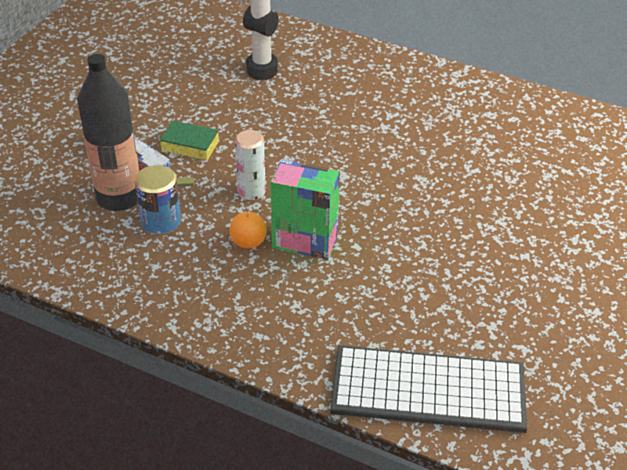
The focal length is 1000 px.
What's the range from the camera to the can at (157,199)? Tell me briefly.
Around 1.8 m.
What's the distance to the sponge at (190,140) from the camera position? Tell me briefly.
Depth: 2.0 m.
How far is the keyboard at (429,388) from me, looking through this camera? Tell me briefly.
Roughly 1.6 m from the viewpoint.
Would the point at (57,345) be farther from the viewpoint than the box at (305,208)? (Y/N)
N.
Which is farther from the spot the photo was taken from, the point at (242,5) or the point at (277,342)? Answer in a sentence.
The point at (242,5) is farther.
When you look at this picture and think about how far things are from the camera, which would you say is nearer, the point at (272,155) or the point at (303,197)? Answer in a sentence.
The point at (303,197) is nearer.
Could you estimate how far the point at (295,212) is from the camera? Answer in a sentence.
Its depth is about 1.7 m.
